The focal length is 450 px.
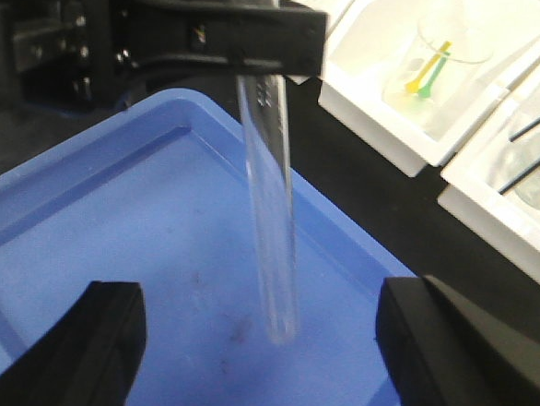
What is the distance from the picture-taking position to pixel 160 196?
41.3 cm

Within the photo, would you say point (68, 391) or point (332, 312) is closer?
point (68, 391)

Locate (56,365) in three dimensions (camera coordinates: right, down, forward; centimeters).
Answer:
(-3.7, 2.9, 8.1)

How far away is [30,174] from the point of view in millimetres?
361

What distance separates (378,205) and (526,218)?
128 millimetres

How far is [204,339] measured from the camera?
351 millimetres

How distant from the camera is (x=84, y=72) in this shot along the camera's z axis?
0.162 metres

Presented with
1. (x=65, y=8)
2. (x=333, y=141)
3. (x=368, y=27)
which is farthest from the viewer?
(x=333, y=141)

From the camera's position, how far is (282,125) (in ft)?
0.592

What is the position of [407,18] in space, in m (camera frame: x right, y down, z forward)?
(0.155, -0.207, 0.513)

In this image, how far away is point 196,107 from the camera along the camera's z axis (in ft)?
1.416

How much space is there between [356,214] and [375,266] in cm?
8.4

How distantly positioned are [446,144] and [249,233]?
0.189 metres

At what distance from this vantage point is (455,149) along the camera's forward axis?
40.4 centimetres

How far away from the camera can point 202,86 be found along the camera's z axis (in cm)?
50.6

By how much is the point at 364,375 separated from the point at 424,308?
288 mm

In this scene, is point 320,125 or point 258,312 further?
point 320,125

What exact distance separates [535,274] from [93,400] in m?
0.432

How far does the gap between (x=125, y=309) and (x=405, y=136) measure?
0.369m

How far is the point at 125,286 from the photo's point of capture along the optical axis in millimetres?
108

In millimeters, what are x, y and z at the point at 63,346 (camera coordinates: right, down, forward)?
(-39, 27, 87)

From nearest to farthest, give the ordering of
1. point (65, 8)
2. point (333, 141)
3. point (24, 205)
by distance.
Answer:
1. point (65, 8)
2. point (24, 205)
3. point (333, 141)

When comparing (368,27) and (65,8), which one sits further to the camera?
(368,27)
